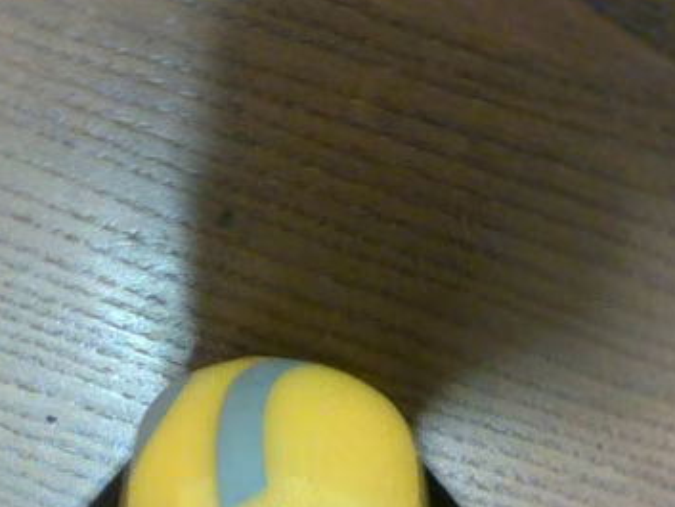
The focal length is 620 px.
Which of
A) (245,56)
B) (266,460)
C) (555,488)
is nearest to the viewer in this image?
(266,460)

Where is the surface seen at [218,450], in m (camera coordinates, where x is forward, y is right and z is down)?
(0.069, -0.014, 0.023)

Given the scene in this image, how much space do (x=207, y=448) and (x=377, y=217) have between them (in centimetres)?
4.4

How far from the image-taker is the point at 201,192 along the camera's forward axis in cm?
9.5

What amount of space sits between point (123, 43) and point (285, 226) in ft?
0.119

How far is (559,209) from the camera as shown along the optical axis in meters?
0.097

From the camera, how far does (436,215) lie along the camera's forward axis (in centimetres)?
9.7

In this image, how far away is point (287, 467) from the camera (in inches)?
2.70

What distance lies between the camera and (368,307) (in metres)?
0.101

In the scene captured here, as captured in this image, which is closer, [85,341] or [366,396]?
[366,396]

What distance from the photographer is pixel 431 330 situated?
0.336 feet

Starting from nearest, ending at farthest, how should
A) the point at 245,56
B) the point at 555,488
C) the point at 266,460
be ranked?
1. the point at 266,460
2. the point at 245,56
3. the point at 555,488

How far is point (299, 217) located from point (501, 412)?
0.156ft

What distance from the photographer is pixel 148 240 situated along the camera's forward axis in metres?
0.097

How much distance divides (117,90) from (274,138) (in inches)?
0.97

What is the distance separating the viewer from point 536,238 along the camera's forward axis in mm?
98

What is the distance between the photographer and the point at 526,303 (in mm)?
101

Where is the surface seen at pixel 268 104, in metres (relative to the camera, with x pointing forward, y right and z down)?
(0.091, -0.010, -0.022)

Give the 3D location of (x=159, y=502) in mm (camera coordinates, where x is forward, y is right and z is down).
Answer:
(67, -20, 28)

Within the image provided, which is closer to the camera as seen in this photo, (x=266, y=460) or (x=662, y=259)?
(x=266, y=460)

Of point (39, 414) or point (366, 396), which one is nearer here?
point (366, 396)

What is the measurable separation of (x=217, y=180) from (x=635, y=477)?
0.087 metres

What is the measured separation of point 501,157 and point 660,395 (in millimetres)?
48
